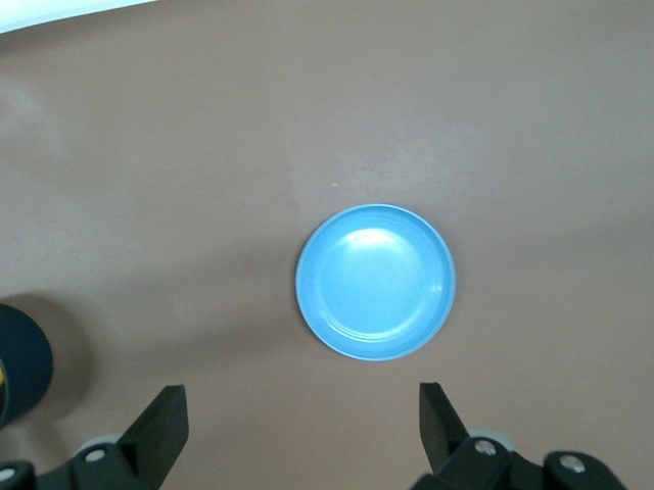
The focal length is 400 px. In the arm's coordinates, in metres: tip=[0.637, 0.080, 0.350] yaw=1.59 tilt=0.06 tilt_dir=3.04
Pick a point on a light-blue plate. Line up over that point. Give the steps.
Light-blue plate: pixel (375, 281)
Going straight down, the gripper lands at: (316, 277)
Gap right in the image ≈ 0.075 m
Gap up in the image ≈ -0.006 m
Image right, in the arm's axes = (cos(yaw), sin(yaw)) = (cos(1.59), sin(1.59)) = (-0.019, 1.000)
Image up, in the arm's axes = (-sin(yaw), cos(yaw)) = (-1.000, -0.019)
Move = gap right · image right + gap up · image up = 0.075 · (-0.019, 1.000) + (-0.006) · (-1.000, -0.019) = (0.005, 0.075) m
Goal = tip + move = (0.637, 0.080) + (0.005, 0.075) = (0.642, 0.155) m
Distance to move = √(0.005² + 0.075²) = 0.075 m
Lined up already (within 0.02 m)? 0.075 ≥ 0.02, so no
